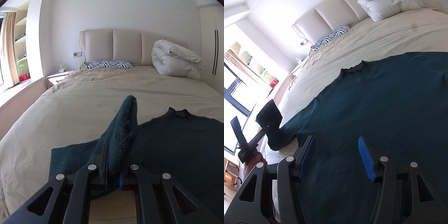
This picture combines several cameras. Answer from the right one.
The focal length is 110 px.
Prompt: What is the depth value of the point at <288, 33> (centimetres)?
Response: 141.9

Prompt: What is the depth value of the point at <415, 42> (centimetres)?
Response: 26.5

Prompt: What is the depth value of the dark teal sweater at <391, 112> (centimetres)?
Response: 21.1

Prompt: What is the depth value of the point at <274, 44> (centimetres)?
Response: 157.8

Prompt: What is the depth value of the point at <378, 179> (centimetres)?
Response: 6.2

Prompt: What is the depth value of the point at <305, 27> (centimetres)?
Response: 126.0

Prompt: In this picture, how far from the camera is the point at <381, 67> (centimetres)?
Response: 30.5

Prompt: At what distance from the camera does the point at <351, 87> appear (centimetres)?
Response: 33.8

